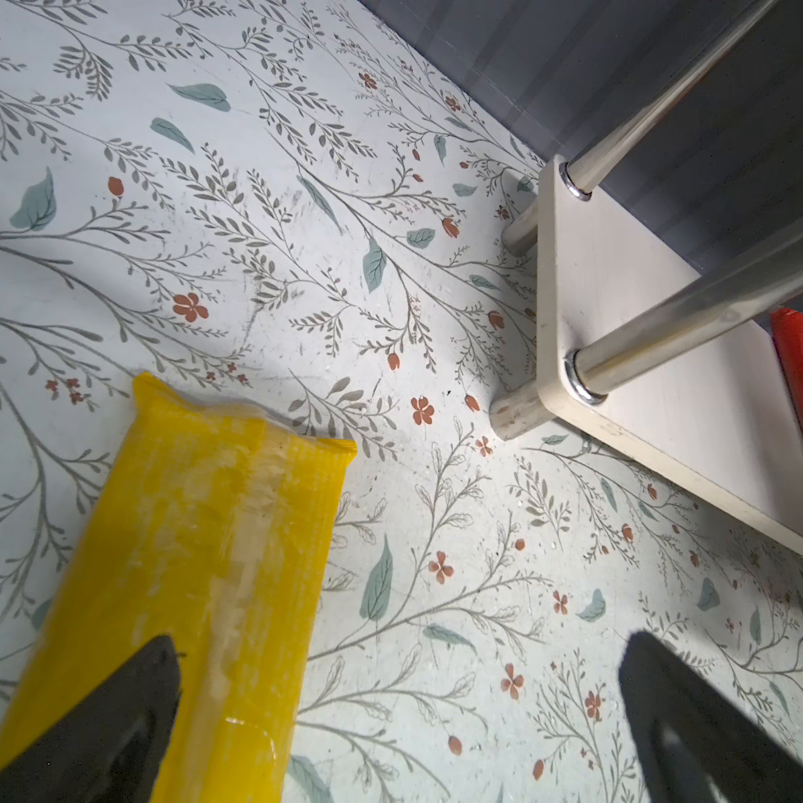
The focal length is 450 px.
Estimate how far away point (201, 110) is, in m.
0.253
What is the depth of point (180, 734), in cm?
12.7
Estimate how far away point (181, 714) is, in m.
0.129
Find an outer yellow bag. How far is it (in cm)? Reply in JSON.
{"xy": [201, 556], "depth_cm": 14.8}
